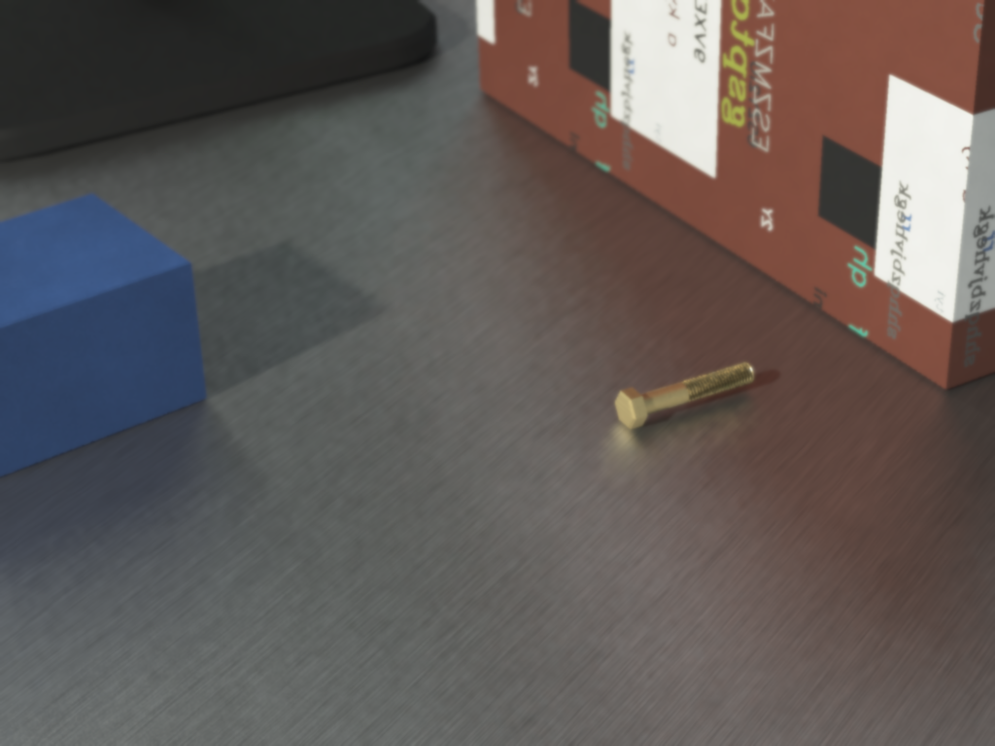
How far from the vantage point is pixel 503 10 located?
0.61m

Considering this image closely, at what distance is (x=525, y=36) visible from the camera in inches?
23.59

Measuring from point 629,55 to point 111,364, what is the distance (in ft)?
0.57

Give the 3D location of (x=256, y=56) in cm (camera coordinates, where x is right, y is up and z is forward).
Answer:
(-7.4, 9.7, 63.6)

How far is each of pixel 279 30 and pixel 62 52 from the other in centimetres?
6.7

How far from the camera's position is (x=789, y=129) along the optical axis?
1.636 ft

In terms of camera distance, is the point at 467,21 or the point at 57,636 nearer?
the point at 57,636

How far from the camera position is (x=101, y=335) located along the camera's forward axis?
1.492 ft

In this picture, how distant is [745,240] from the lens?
0.53m

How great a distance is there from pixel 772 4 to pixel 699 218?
0.239 feet

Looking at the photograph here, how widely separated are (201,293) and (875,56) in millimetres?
178

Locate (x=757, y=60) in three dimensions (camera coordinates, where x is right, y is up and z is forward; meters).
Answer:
(0.063, 0.076, 0.502)

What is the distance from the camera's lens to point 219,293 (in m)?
0.53

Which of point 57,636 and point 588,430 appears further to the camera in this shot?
point 588,430

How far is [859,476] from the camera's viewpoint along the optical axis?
17.54 inches

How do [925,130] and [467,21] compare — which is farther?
[467,21]

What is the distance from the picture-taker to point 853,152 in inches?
18.86

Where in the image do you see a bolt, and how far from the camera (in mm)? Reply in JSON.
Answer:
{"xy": [678, 393], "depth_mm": 467}
